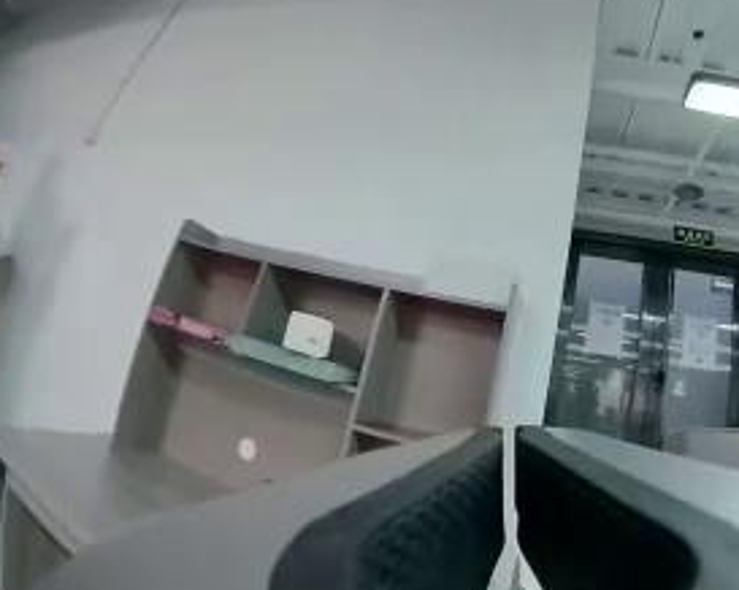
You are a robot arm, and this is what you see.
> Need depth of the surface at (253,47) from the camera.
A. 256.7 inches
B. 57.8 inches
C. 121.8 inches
B
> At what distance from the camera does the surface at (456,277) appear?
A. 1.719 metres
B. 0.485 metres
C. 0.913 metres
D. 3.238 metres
C
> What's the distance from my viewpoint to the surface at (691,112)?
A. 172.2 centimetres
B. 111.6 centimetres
A
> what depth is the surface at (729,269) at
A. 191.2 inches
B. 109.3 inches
B
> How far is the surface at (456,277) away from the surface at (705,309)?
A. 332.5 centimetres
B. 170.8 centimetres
A
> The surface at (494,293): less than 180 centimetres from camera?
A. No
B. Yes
B
